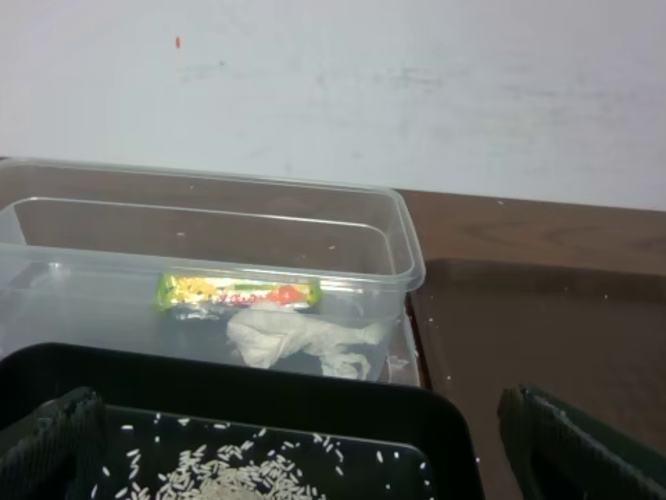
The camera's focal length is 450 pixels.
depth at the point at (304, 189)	14.5 in
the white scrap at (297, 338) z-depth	12.0 in
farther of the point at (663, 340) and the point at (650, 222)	the point at (650, 222)
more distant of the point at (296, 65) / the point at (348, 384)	the point at (296, 65)
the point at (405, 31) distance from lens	20.8 in
